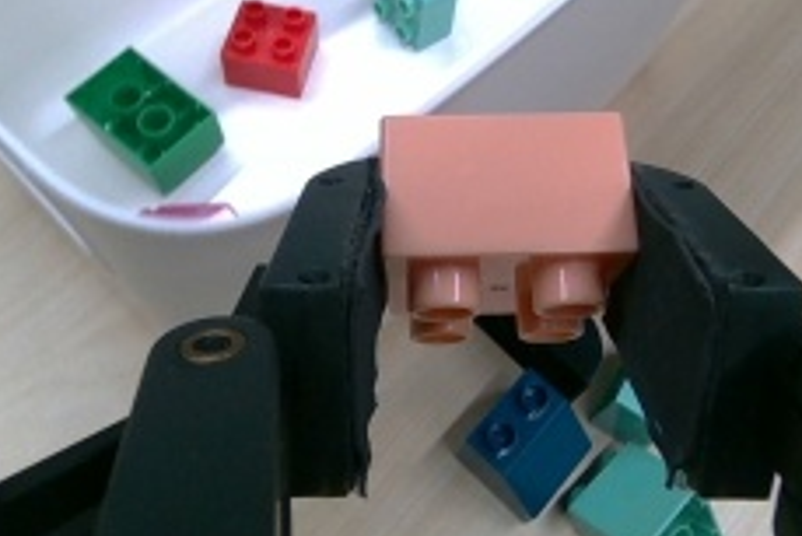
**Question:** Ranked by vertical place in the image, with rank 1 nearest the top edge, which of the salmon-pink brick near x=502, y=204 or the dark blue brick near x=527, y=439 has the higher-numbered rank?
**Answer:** The dark blue brick

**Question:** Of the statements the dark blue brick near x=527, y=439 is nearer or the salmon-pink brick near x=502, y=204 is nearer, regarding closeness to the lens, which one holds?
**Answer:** The salmon-pink brick is nearer

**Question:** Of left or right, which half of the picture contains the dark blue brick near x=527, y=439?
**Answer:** Right

